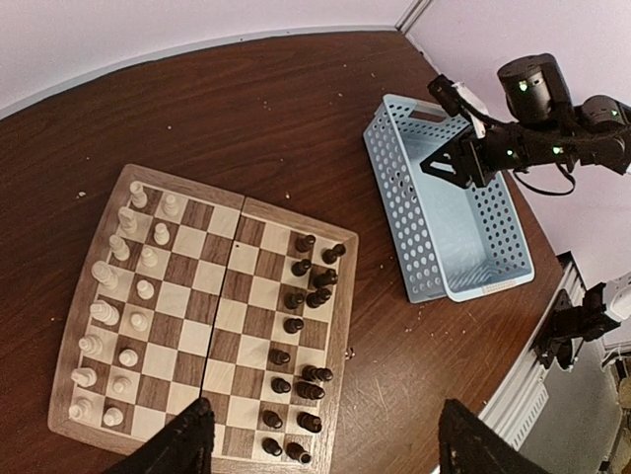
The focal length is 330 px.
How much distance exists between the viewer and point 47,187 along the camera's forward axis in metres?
0.289

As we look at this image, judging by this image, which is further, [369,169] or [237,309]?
[369,169]

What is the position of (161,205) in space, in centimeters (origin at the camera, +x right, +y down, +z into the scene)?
(-17.0, -4.3, 31.8)

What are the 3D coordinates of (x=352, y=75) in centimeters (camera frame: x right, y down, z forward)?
(5.1, -30.8, 54.3)

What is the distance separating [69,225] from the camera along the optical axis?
0.291 meters

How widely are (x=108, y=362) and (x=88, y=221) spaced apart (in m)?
0.156

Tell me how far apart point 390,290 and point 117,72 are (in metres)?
0.493

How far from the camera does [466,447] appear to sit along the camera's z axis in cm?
7.1

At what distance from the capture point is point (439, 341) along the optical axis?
16.98 inches

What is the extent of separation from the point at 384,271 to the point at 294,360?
0.174 meters

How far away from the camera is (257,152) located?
41.4 centimetres

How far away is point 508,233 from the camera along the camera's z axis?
0.478 metres

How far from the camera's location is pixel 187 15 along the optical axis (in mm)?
391

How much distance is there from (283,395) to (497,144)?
1.205ft

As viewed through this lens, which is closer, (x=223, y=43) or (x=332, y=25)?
(x=223, y=43)

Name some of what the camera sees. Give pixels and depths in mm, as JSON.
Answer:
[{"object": "board", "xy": [223, 313], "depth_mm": 310}]

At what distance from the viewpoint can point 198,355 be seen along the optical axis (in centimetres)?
28.8

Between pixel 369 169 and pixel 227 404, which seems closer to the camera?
pixel 227 404
